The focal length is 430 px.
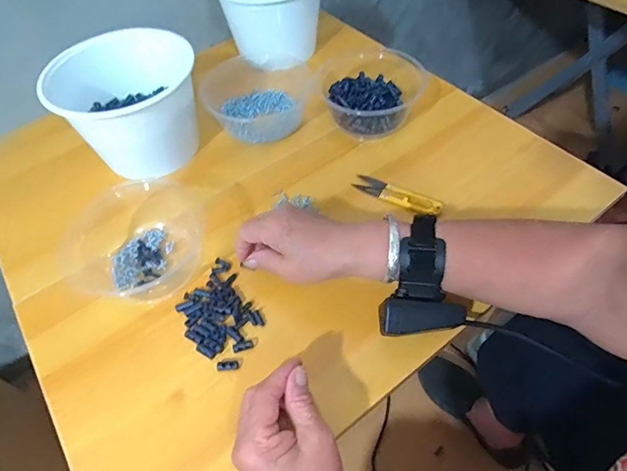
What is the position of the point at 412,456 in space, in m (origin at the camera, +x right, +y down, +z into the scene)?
(0.170, 0.378, 0.738)

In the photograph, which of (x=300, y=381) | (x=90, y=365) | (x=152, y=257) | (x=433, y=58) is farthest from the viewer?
(x=433, y=58)

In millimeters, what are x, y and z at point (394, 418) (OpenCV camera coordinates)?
(147, 328, 776)

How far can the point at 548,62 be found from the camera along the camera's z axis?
3.483ft

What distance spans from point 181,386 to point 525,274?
296 millimetres

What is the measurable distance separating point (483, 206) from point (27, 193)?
0.524 metres

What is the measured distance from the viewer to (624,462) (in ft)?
0.831

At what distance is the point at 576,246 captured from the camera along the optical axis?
0.311 metres

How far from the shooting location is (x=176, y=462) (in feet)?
1.118

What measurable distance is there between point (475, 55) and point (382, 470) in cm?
89.3

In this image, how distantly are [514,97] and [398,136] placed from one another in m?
0.715

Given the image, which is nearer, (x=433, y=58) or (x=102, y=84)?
(x=102, y=84)

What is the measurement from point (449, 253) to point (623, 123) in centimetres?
96.0

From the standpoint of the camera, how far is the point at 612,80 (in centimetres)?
100.2

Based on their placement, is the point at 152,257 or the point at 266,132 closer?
the point at 152,257

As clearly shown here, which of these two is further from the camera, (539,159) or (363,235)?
(539,159)

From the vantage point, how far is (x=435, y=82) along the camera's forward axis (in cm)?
58.8

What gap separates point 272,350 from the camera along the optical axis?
1.288 feet

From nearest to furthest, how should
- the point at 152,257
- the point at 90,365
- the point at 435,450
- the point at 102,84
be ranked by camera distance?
the point at 90,365, the point at 152,257, the point at 102,84, the point at 435,450

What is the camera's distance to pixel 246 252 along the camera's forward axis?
1.326 feet

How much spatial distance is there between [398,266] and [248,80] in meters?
0.435

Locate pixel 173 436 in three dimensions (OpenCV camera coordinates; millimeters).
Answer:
(-113, 163, 352)

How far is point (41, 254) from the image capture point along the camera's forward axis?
17.89 inches
